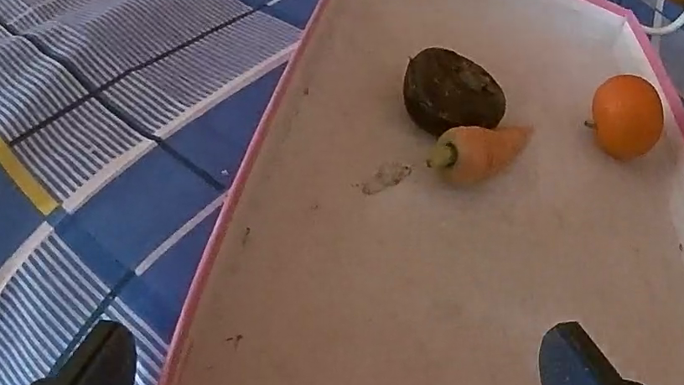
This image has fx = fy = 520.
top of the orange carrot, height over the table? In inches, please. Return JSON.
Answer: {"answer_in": 0.9}
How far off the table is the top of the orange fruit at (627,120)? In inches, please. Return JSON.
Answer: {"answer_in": 1.4}
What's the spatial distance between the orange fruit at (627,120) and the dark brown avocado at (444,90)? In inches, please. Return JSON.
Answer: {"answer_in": 3.6}
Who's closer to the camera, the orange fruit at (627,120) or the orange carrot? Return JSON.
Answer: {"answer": "orange carrot"}
